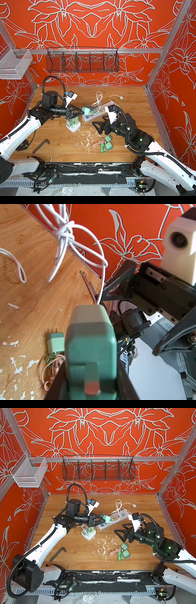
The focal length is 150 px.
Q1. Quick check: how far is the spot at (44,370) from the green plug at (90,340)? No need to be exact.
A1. 0.34 metres

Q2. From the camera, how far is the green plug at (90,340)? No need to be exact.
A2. 0.07 metres

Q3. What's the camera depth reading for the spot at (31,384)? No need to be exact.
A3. 0.33 metres

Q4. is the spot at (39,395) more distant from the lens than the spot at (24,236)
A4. No

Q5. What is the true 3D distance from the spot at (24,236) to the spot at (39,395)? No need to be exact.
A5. 0.48 metres

